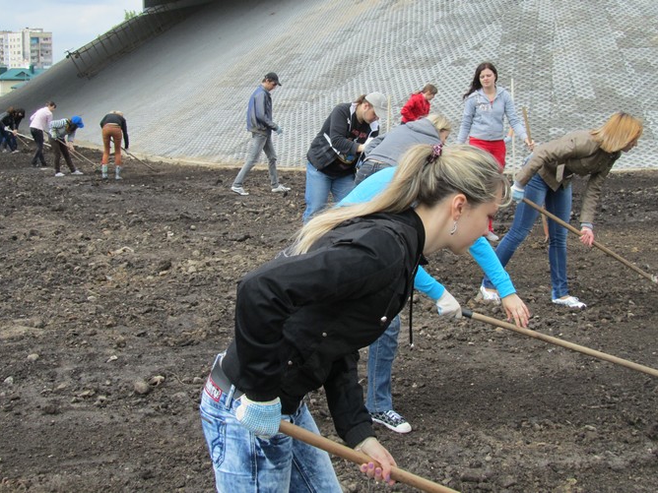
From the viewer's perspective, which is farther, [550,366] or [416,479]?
[550,366]

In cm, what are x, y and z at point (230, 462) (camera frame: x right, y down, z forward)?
(-27, 60, 212)

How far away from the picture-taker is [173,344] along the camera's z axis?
532 centimetres

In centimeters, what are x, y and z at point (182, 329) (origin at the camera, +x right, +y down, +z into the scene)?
(-107, 61, 565)

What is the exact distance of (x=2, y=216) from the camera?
999 centimetres

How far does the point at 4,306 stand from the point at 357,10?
1597 centimetres

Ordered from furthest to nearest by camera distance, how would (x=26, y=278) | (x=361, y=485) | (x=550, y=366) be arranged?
1. (x=26, y=278)
2. (x=550, y=366)
3. (x=361, y=485)

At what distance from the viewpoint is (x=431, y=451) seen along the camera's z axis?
3.81 metres

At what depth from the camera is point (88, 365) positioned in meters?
4.94

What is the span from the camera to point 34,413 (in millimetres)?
4244

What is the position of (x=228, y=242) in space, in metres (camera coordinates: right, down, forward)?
(-1.10, -0.04, 8.36)

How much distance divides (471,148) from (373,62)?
14995 millimetres

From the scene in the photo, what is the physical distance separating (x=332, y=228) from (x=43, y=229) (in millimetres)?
7917

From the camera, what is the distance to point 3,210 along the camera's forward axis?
10432 millimetres

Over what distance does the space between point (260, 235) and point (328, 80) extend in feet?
29.1

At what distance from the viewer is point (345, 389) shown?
90.0 inches

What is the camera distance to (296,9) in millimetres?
23374

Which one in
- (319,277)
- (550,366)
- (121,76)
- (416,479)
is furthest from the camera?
(121,76)

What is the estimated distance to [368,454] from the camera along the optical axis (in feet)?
7.32

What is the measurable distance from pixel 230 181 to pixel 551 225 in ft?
24.2

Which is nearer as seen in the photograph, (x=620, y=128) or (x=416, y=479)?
(x=416, y=479)

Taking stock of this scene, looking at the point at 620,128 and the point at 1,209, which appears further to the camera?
the point at 1,209

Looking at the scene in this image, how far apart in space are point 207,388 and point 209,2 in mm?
30436
